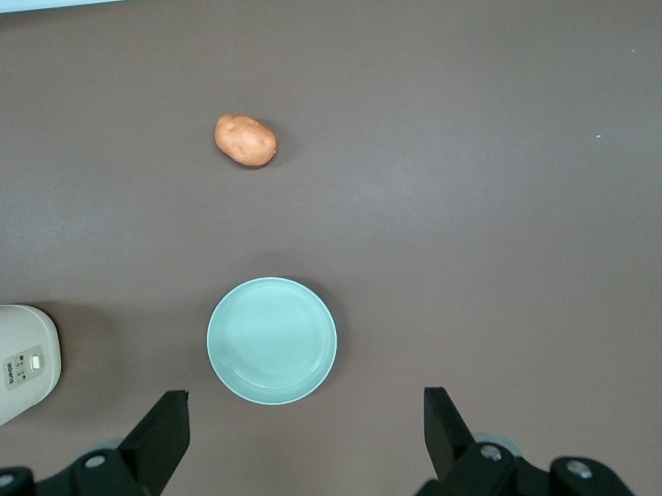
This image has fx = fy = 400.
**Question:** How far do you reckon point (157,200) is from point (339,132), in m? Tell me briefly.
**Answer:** The estimated distance from point (339,132) to point (157,200) is 0.304 m.

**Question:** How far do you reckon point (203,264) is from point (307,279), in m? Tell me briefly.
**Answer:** The estimated distance from point (307,279) to point (203,264) is 0.166 m.

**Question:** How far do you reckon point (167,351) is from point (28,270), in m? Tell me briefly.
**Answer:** The estimated distance from point (28,270) to point (167,351) is 0.255 m.

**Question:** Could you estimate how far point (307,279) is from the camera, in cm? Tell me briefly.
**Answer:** The camera sees point (307,279) at a depth of 62.9 cm.

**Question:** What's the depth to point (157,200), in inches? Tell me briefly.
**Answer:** From the viewpoint of this photo, point (157,200) is 24.5 in away.

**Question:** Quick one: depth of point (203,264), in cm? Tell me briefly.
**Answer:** Point (203,264) is at a depth of 62.7 cm.

